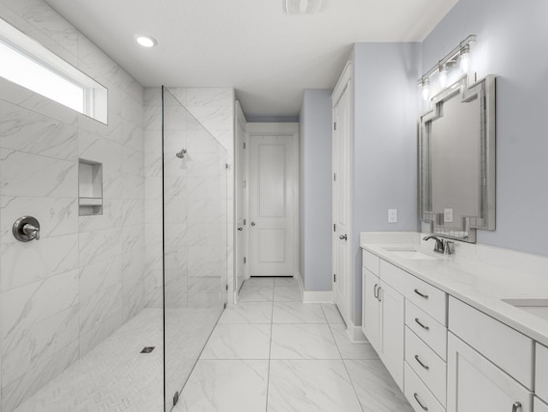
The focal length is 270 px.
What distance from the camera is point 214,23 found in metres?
2.05

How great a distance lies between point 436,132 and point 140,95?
10.1 ft

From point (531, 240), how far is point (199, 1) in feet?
7.83

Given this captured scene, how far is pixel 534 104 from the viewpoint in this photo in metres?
1.20

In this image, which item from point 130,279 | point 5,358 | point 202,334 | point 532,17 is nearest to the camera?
point 532,17

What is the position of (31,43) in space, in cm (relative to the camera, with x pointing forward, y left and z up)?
(180, 160, 107)

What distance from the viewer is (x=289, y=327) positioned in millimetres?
2593

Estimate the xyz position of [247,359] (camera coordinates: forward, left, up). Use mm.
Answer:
(2080, 199, -1188)

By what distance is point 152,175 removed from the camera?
315 cm

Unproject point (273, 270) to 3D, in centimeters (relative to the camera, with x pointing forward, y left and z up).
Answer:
(433, 1, -104)

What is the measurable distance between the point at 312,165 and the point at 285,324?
1.82 meters

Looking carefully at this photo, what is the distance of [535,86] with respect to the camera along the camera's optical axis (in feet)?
3.92

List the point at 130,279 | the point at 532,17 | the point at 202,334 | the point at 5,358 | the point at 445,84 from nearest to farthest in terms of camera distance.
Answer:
the point at 532,17
the point at 5,358
the point at 445,84
the point at 202,334
the point at 130,279

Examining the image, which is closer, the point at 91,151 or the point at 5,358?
the point at 5,358

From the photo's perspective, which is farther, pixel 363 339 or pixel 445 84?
pixel 363 339

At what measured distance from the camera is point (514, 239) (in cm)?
132

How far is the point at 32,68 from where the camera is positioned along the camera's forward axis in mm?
1874

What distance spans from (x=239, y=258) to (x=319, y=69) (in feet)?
8.13

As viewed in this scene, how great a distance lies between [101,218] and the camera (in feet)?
8.00

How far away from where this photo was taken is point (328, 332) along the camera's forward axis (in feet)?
8.18

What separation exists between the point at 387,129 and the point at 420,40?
2.64 ft

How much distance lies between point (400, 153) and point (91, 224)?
2.68m

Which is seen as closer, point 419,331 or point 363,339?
point 419,331
